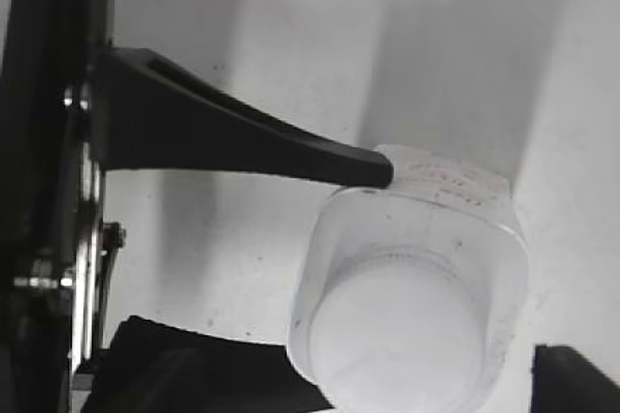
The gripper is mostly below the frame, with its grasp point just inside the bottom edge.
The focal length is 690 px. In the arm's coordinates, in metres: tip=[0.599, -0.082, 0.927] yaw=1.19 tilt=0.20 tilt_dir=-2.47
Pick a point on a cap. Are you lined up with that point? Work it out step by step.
Cap: at (391, 341)
Where the gripper would land: (384, 345)
Gap right in the picture ≈ 0.001 m
Gap up in the picture ≈ 0.002 m
Picture right, in the arm's axes = (cos(yaw), sin(yaw)) = (cos(1.19), sin(1.19)) = (0.372, 0.928)
Picture up, in the arm's axes = (-sin(yaw), cos(yaw)) = (-0.928, 0.372)
Move = gap right × picture right + gap up × picture up = 0.001 × (0.372, 0.928) + 0.002 × (-0.928, 0.372) = (-0.001, 0.002) m
Goal = tip + move = (0.599, -0.082) + (-0.001, 0.002) = (0.598, -0.080) m
Distance to move = √((-0.001)² + 0.002²) = 0.002 m
Lined up (within 0.02 m)? 0.002 < 0.02, so yes
